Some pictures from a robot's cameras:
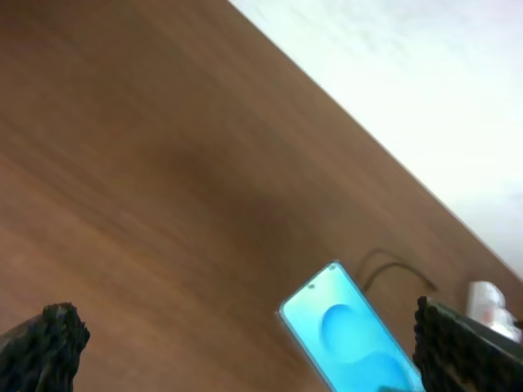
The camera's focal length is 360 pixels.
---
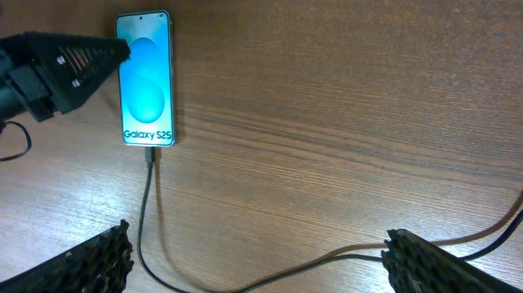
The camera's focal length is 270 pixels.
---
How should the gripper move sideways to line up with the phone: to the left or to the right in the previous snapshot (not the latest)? right
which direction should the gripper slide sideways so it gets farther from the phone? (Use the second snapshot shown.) right
